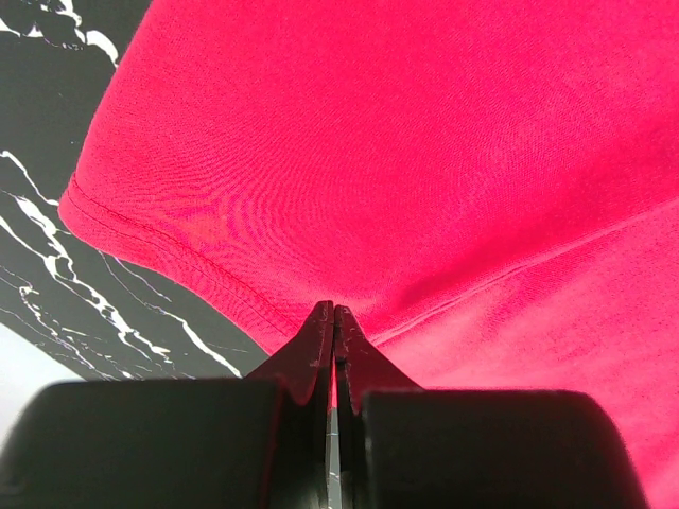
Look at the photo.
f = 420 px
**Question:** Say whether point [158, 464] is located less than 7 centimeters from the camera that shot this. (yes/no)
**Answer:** yes

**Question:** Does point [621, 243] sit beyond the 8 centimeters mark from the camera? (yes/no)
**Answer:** yes

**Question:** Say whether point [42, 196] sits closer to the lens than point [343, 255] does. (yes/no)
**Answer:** no

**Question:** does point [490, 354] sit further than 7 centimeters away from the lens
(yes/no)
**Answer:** yes

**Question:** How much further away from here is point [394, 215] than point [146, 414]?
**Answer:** 9.9 centimeters

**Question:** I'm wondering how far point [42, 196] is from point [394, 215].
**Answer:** 15.3 centimeters

